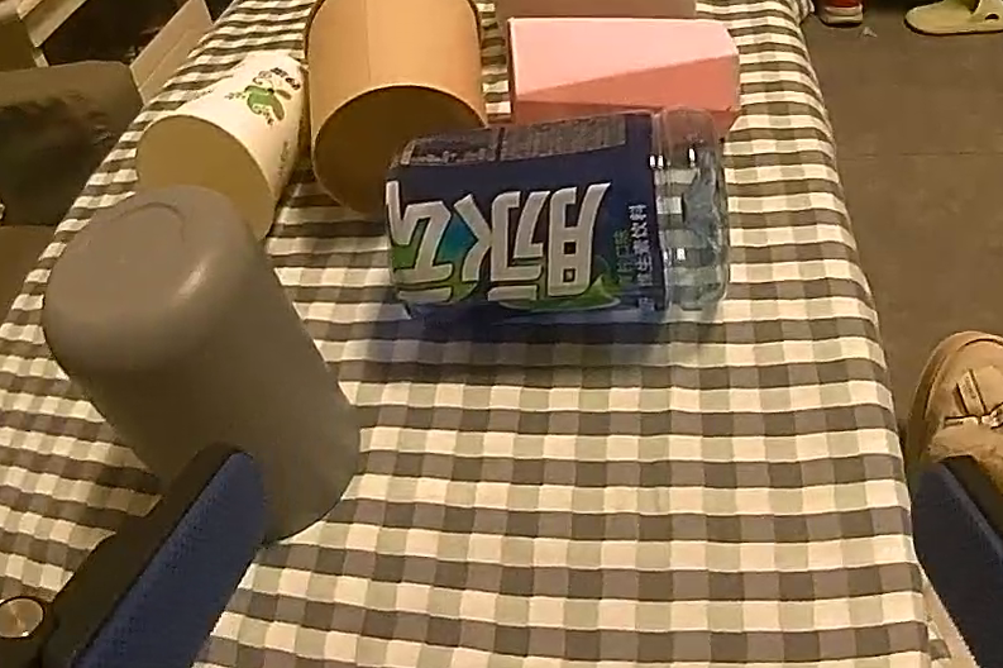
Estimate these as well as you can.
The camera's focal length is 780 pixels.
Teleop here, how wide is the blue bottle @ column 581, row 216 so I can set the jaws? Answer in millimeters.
about 63 millimeters
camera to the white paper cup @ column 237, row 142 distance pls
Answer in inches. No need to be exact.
about 11 inches
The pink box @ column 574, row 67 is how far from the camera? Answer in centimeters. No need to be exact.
about 31 centimeters
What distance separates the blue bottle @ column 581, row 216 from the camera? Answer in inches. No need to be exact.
about 9 inches
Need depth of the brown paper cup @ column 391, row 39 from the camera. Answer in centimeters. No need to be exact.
about 30 centimeters
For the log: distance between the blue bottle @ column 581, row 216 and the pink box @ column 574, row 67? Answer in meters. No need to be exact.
about 0.09 meters
